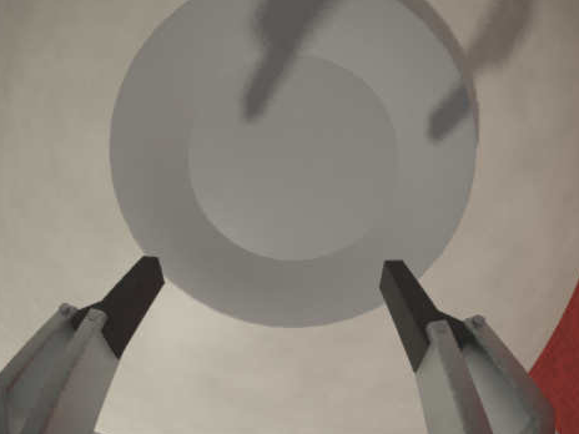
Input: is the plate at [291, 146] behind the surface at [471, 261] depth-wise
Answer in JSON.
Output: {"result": false}
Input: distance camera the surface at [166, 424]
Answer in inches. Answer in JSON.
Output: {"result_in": 12.4}
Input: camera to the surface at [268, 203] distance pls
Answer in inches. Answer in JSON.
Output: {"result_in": 6.6}
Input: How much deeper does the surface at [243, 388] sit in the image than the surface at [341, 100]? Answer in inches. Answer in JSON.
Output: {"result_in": 4.3}
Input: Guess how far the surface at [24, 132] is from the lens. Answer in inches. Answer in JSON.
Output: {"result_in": 5.8}
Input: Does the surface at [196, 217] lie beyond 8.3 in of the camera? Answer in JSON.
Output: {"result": false}
